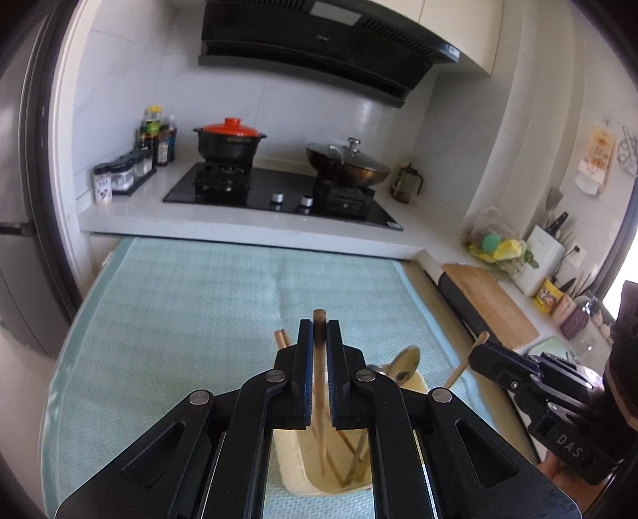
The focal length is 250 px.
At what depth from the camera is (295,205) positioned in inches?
27.83

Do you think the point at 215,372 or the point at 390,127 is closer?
the point at 215,372

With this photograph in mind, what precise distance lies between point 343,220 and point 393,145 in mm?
642

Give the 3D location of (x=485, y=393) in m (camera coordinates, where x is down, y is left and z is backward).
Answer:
(0.270, -0.353, -0.375)

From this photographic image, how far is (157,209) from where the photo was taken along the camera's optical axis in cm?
51.7

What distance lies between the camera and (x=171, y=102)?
28.49 inches

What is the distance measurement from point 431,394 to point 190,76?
45.48 inches

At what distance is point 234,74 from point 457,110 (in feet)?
3.095

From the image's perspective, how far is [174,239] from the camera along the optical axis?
0.524 meters

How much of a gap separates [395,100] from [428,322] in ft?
2.968

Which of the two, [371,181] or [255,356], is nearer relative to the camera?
[255,356]

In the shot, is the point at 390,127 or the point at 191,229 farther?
the point at 390,127

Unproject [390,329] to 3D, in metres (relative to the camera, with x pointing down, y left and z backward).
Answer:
(0.134, -0.151, -0.484)

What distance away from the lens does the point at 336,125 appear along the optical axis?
96.9cm

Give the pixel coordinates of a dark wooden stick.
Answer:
(319,319)

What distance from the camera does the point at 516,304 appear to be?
1.791 feet

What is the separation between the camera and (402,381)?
24.1 cm

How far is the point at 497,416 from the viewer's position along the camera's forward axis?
326mm

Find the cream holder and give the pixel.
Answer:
(292, 458)
